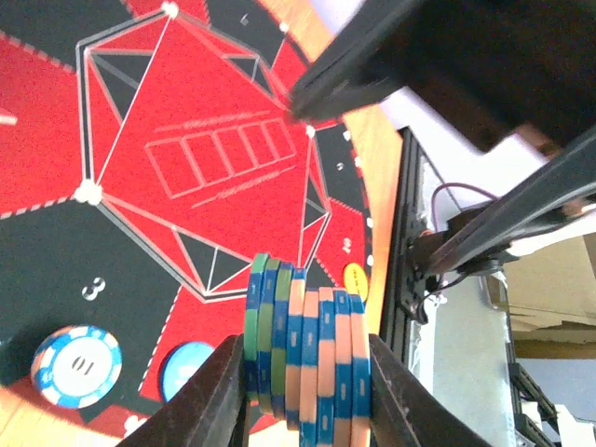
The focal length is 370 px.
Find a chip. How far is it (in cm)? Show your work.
Position in the image: (77, 362)
Edge pixels: (76, 326), (76, 408)
Apparent span = 408 - 326 = 82 px
Actual span ≈ 4.1 cm
Depth = focal length * actual span / apparent span = 370 * 4.1 / 82 = 18.5 cm
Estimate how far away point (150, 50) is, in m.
0.310
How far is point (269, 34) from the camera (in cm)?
45.9
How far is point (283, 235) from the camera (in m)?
0.374
